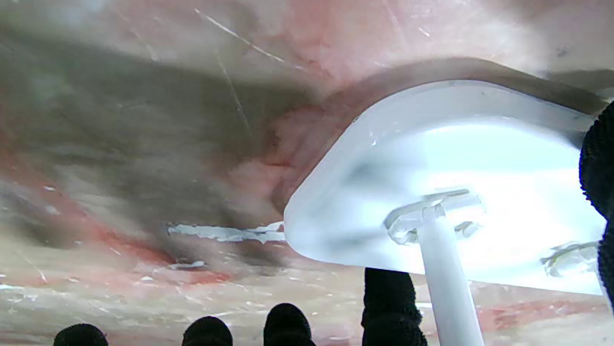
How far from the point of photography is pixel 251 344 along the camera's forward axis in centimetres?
33.8

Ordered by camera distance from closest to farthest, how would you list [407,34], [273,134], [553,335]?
1. [407,34]
2. [273,134]
3. [553,335]

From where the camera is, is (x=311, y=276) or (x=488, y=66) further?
(x=311, y=276)

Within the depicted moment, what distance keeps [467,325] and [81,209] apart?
0.120m

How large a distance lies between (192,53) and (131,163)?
0.046 metres

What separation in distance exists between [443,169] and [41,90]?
88 millimetres

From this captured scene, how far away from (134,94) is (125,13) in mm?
21

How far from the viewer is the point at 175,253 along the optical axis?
0.167 meters

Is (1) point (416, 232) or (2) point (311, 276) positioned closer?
(1) point (416, 232)

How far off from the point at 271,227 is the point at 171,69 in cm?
8.0

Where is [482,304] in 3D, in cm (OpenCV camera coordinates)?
(10.1, 7.6, 24.3)

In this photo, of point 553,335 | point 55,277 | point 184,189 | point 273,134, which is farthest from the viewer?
point 553,335

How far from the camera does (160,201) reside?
12.8cm

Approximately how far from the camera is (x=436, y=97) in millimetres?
81

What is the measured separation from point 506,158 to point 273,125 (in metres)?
0.052

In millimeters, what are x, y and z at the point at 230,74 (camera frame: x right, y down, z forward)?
(-16, -20, 82)

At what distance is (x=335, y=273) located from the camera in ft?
0.635

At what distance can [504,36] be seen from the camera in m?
0.077

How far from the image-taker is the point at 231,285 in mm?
206

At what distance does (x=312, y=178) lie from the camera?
0.108 metres

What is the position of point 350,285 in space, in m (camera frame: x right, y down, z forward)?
(0.022, 0.057, 0.211)

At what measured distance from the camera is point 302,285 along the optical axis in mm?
209

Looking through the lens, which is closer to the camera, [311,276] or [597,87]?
[597,87]
